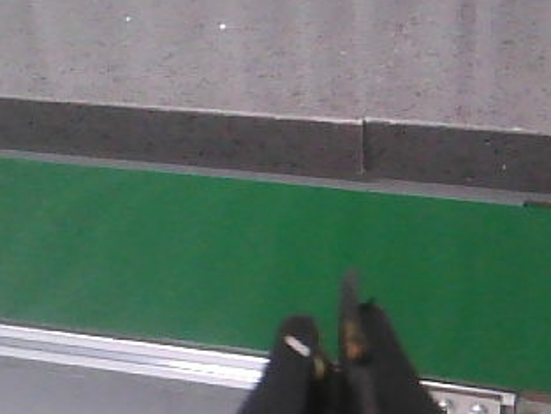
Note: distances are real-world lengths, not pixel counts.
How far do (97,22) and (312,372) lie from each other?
2.229ft

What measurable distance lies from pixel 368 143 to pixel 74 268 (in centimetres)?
20.0

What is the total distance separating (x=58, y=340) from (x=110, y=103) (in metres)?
0.209

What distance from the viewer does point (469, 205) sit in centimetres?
49.9

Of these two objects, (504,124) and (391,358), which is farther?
(504,124)

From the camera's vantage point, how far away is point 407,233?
0.481 metres

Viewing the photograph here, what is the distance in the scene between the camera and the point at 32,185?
0.551 meters

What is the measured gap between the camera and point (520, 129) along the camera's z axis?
1.731 feet

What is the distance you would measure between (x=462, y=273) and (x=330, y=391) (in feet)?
1.199

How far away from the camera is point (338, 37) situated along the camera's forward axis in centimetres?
67.5

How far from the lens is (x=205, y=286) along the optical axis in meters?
0.455

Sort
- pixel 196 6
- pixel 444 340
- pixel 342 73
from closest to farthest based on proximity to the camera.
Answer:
pixel 444 340 → pixel 342 73 → pixel 196 6

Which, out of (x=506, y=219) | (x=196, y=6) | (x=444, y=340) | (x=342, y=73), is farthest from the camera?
(x=196, y=6)

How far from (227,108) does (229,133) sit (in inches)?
0.65

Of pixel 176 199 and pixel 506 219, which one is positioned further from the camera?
pixel 176 199

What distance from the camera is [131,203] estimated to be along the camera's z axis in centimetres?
52.6

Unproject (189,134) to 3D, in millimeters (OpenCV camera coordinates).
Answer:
(-58, -49, 586)

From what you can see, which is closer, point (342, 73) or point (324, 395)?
point (324, 395)

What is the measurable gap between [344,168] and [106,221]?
0.516ft

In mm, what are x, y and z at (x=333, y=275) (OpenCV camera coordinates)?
(30, 36, 455)

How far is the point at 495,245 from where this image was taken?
0.467m

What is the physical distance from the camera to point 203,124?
579 mm

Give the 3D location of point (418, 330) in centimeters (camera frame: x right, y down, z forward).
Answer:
(6.8, 5.9, 41.7)
